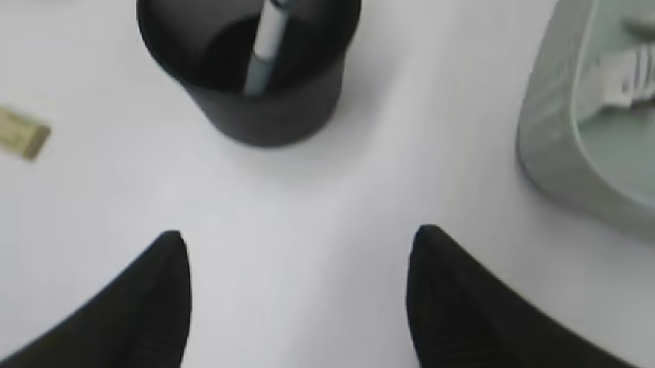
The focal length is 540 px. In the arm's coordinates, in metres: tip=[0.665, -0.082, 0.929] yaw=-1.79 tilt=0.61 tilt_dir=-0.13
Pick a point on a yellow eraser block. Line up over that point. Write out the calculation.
Yellow eraser block: at (15, 133)
Spot straight below the gripper: (314, 263)
Gap right in the image ≈ -0.149 m
Gap up in the image ≈ 0.065 m
Image right, in the arm's axes = (cos(yaw), sin(yaw)) = (cos(-1.79), sin(-1.79)) = (-0.217, -0.976)
Image up, in the arm's axes = (-sin(yaw), cos(yaw)) = (0.976, -0.217)
Move = gap right × image right + gap up × image up = -0.149 × (-0.217, -0.976) + 0.065 × (0.976, -0.217) = (0.096, 0.131) m
Target = tip + move = (0.665, -0.082) + (0.096, 0.131) = (0.761, 0.049) m
Length of the move = √(0.096² + 0.131²) = 0.162 m
Lined up before the move (within 0.02 m)? 0.162 ≥ 0.02, so no
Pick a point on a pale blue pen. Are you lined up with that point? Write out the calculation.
Pale blue pen: at (265, 52)
Spot straight below the gripper: (314, 263)
Gap right in the image ≈ -0.019 m
Gap up in the image ≈ 0.089 m
Image right, in the arm's axes = (cos(yaw), sin(yaw)) = (cos(-1.79), sin(-1.79)) = (-0.217, -0.976)
Image up, in the arm's axes = (-sin(yaw), cos(yaw)) = (0.976, -0.217)
Move = gap right × image right + gap up × image up = -0.019 × (-0.217, -0.976) + 0.089 × (0.976, -0.217) = (0.091, -0.001) m
Target = tip + move = (0.665, -0.082) + (0.091, -0.001) = (0.756, -0.083) m
Length of the move = √(0.091² + (-0.001)²) = 0.091 m
Lined up (within 0.02 m)? 0.091 ≥ 0.02, so no
